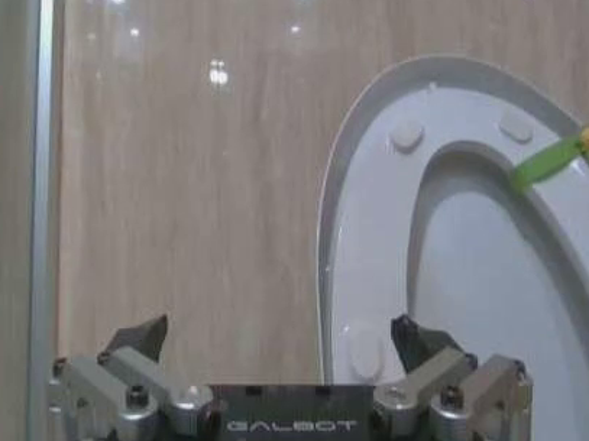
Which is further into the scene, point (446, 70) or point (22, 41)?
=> My answer is point (22, 41).
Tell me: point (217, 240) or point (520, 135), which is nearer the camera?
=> Point (520, 135) is closest.
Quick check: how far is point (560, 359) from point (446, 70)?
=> Roughly 29.4 cm.
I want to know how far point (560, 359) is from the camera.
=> It's about 55.0 cm away.
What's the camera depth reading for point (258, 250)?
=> Close to 77.9 cm.
